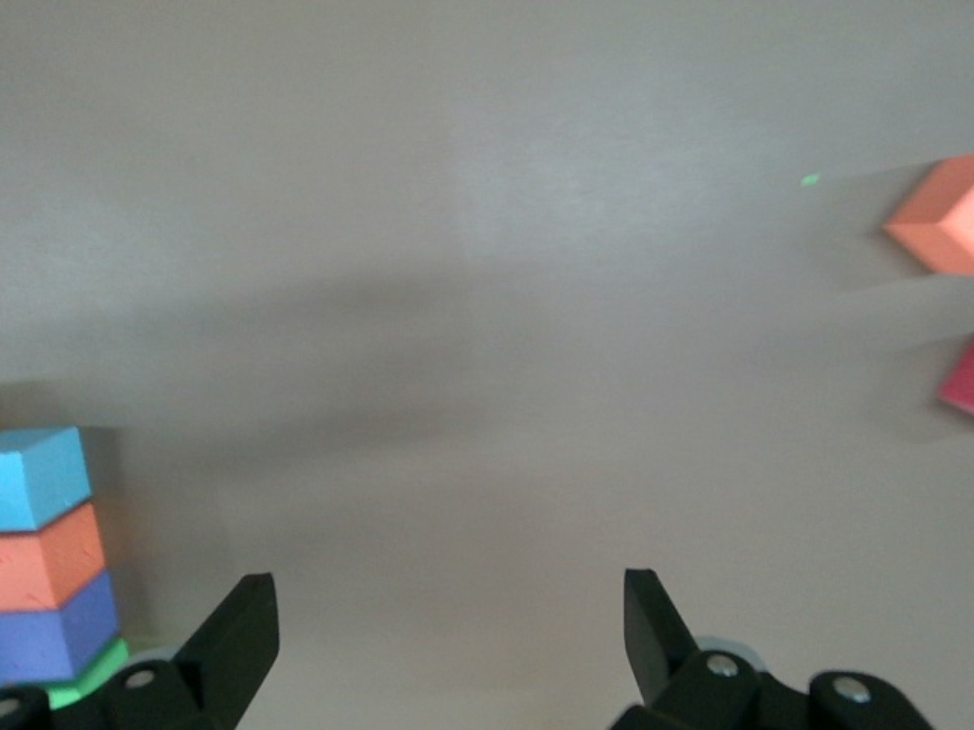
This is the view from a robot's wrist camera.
- From the tips of the fingers, how far is it to the orange block at <49, 563> (inches)? No need to be exact.
- 17 inches
- Does the light blue block at <41, 460> appear on the left or right relative to the tool tip?
- left
